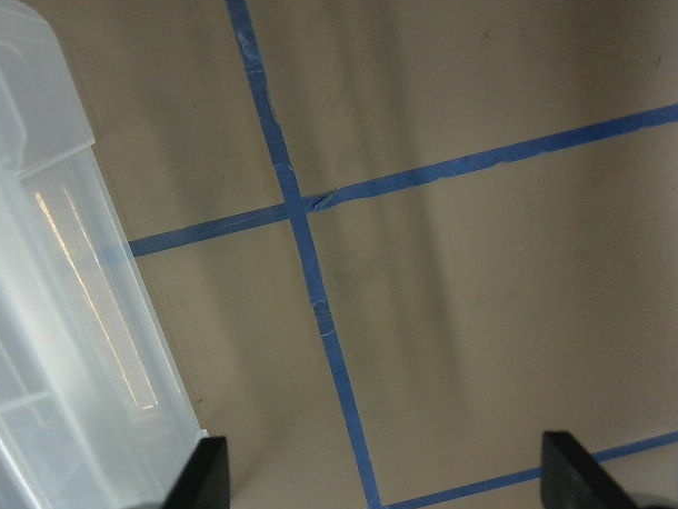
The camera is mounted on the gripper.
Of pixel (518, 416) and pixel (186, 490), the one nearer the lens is pixel (186, 490).
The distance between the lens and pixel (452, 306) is 33.0 centimeters.
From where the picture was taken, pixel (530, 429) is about 36.8 centimeters away.
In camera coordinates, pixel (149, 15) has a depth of 26.1 centimeters.
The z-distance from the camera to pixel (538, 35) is 27.9 centimeters.
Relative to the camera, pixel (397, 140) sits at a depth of 29.2 centimeters.
